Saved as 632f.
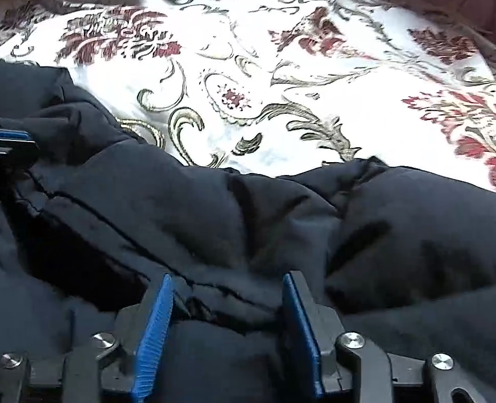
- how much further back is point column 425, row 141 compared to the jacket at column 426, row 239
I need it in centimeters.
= 8
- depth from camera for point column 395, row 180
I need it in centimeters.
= 15
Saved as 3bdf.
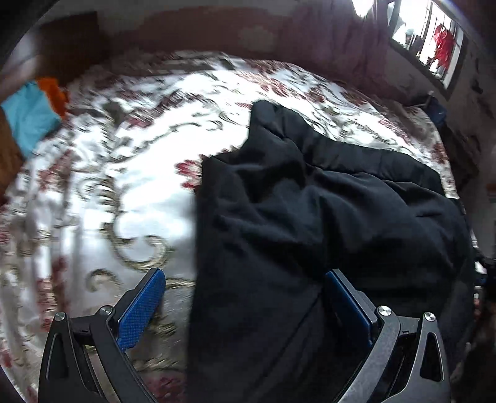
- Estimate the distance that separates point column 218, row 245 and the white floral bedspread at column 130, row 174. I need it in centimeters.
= 13
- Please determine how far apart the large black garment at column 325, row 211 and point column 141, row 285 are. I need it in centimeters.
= 12
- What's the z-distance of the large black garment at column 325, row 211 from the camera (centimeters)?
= 12
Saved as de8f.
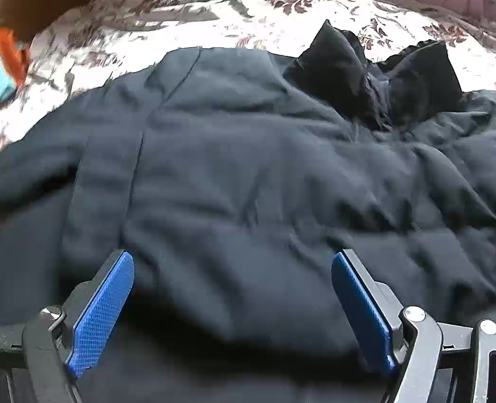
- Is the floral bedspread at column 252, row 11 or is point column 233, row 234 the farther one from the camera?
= floral bedspread at column 252, row 11
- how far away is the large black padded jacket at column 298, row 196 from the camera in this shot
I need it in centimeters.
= 19
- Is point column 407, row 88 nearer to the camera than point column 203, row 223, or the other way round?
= point column 203, row 223
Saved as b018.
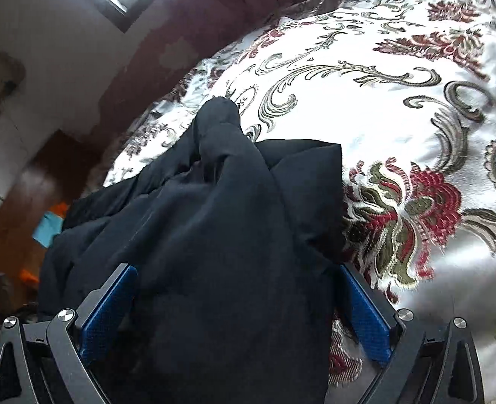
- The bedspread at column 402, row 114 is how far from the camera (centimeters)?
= 11
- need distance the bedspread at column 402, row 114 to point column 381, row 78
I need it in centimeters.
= 5
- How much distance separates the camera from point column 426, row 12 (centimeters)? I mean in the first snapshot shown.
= 54
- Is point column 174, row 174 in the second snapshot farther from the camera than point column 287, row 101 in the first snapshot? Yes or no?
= No.
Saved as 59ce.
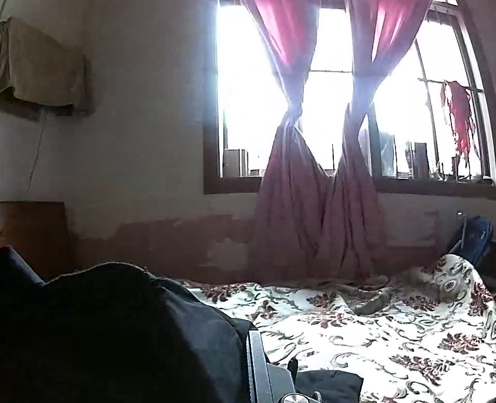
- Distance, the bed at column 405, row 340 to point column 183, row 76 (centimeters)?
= 162
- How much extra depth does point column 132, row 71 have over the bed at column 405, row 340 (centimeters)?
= 93
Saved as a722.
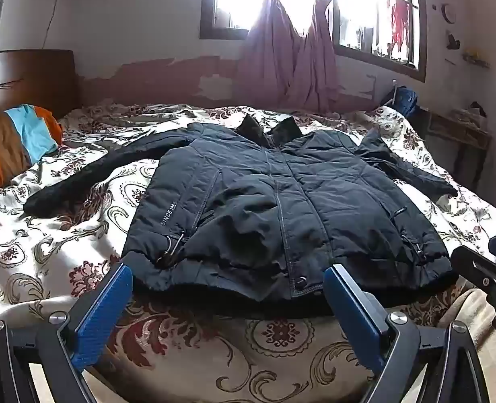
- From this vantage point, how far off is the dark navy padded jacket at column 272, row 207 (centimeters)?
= 38
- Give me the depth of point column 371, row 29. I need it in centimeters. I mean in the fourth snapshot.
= 23
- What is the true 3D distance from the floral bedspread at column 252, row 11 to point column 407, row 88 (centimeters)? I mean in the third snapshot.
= 53
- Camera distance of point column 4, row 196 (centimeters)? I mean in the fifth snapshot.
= 120
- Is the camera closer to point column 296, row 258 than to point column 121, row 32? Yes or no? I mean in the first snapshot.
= Yes.
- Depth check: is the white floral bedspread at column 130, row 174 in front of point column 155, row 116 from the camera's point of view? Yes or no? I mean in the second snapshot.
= Yes.
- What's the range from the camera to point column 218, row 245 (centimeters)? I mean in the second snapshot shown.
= 11
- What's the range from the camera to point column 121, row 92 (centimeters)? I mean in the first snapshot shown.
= 26
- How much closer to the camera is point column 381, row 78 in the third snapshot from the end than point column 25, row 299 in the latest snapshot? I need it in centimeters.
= 8
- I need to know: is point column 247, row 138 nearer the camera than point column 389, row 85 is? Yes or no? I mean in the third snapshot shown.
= Yes.
